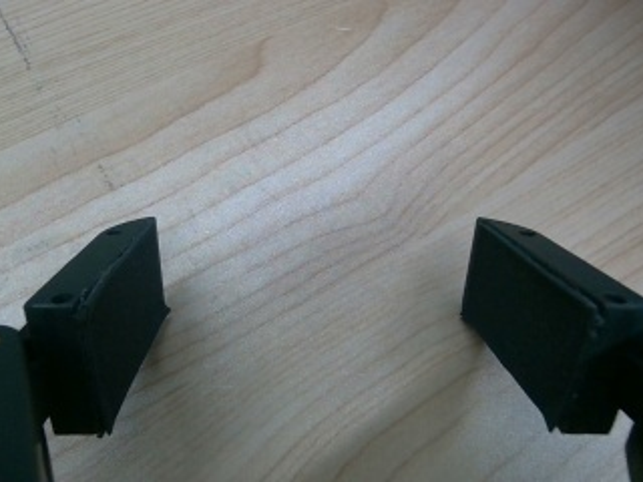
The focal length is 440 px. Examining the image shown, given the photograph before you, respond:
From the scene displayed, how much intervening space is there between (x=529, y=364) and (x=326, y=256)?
0.053 metres

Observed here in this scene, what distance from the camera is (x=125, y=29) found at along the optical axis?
0.145 meters

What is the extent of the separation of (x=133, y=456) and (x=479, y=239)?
0.086m

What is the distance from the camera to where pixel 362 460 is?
0.315 ft

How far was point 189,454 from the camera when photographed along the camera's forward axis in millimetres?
92

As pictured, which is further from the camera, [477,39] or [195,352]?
[477,39]

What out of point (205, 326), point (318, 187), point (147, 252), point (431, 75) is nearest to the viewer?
point (147, 252)

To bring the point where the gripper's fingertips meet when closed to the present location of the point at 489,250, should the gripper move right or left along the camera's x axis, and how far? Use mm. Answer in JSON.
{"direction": "right", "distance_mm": 33}

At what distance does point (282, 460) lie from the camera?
94 mm

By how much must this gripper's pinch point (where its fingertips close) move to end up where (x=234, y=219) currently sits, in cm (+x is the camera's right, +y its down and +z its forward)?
(-2.3, -1.3, 0.3)

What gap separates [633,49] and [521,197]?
7.7 cm

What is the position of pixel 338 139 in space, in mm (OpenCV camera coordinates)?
(5, -30, 132)

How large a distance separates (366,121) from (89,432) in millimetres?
110

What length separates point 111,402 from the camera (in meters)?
0.068

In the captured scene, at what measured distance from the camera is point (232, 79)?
139 millimetres

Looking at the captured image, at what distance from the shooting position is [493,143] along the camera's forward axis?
0.448 feet

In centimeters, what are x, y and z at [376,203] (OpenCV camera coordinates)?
(1.5, -1.0, 12.4)

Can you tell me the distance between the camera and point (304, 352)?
0.342 feet

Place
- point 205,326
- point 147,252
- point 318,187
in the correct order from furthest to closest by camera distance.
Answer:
point 318,187 > point 205,326 > point 147,252

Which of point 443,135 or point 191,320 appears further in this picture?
point 443,135

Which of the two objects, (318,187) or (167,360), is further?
(318,187)

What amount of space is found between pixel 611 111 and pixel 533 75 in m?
0.026

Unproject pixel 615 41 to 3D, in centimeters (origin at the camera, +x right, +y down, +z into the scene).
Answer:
(10.0, -6.9, 15.9)

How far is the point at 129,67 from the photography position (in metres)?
0.138

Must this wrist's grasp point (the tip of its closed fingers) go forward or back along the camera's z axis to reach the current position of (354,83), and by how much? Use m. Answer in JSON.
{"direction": "forward", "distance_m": 0.029}

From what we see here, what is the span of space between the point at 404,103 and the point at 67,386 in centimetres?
12.1

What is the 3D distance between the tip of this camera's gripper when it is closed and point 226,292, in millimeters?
24
